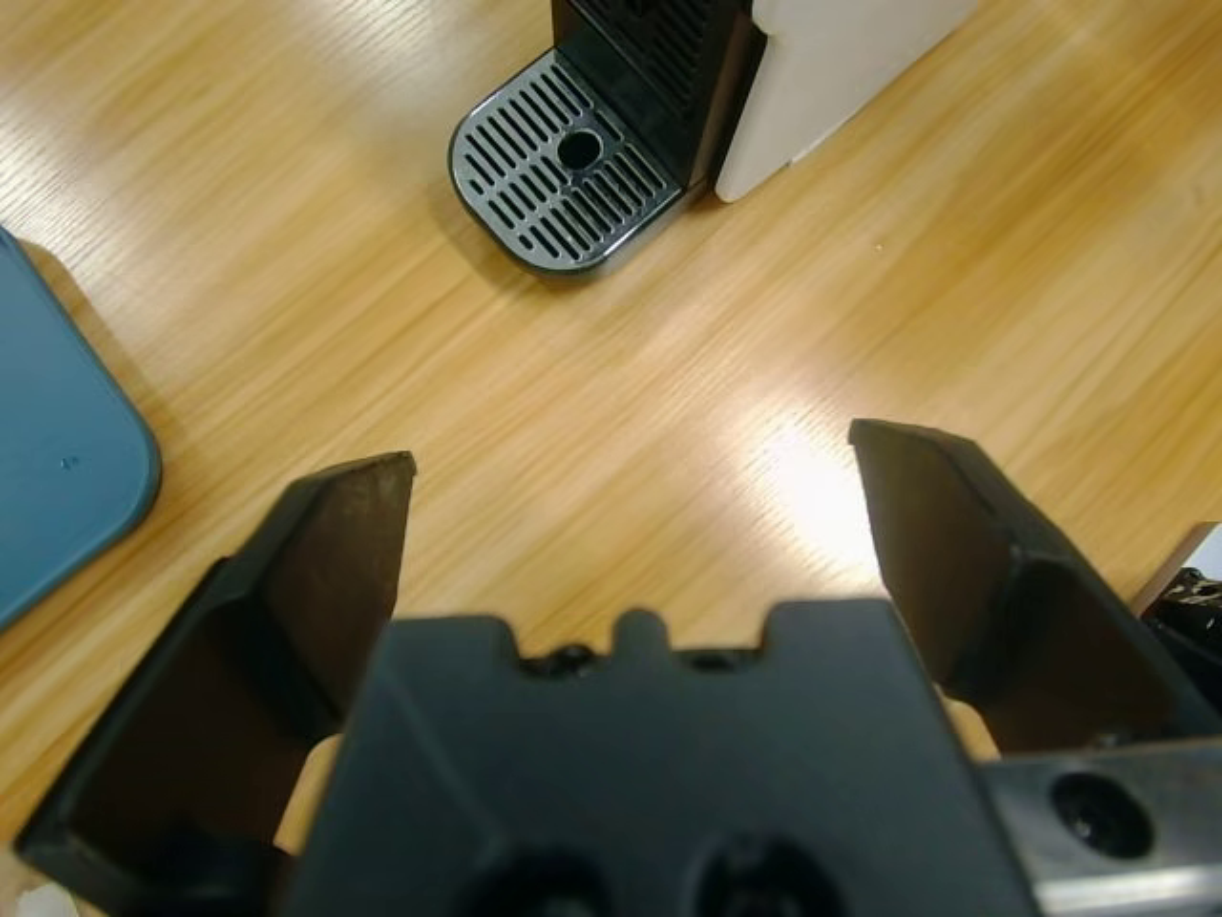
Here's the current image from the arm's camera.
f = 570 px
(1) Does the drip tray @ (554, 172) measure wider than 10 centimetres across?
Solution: no
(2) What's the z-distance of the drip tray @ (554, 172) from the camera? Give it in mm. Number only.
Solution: 241
